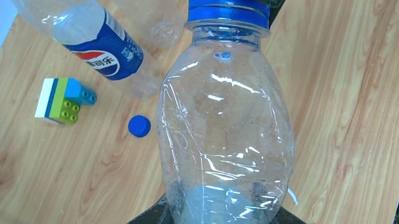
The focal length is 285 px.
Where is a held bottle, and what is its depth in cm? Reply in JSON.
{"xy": [225, 159], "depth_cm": 9.2}
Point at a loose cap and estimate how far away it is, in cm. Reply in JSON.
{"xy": [139, 126], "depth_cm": 39.4}
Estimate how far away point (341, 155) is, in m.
0.32
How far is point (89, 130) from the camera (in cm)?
43.2
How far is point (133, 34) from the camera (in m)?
0.45
